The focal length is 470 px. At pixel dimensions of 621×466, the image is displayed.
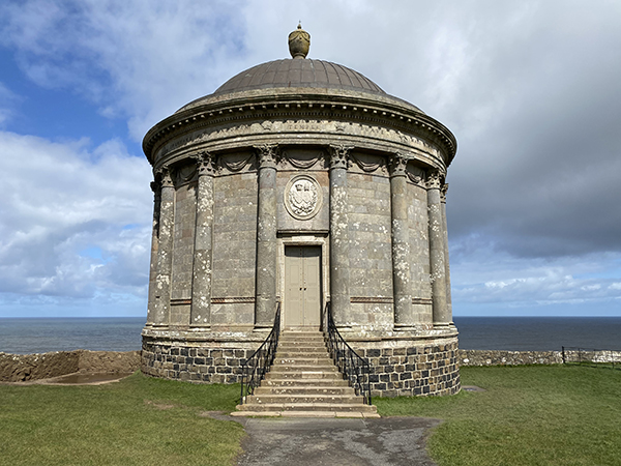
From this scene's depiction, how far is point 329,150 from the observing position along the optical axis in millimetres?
14750

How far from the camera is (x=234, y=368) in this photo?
13.6 metres

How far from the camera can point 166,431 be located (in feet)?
27.3

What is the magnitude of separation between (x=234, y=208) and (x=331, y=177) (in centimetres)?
325

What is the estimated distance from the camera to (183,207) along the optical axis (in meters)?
16.4

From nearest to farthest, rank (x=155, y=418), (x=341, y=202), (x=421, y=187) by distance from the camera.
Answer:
(x=155, y=418)
(x=341, y=202)
(x=421, y=187)

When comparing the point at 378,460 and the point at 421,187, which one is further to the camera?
the point at 421,187

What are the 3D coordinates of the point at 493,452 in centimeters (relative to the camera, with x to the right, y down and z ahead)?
(293, 351, 761)

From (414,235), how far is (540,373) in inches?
364

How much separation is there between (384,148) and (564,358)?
16153 mm

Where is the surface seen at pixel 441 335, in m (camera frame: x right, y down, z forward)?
(4.25, 3.31, 15.39)

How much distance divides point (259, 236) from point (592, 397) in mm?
11261

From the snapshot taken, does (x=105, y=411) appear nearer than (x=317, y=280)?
Yes

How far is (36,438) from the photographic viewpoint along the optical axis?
757cm

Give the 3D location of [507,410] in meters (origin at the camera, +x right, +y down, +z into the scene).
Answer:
(4.88, 4.39, 11.72)

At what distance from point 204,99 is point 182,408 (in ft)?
33.9

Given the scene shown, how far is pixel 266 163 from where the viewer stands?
14641 millimetres

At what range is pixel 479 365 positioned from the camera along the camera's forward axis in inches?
896

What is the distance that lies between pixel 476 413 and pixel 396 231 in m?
5.86

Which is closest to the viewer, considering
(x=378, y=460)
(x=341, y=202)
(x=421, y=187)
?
(x=378, y=460)

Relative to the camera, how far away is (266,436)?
8484 mm

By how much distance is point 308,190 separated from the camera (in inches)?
587

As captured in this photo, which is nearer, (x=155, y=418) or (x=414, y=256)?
(x=155, y=418)
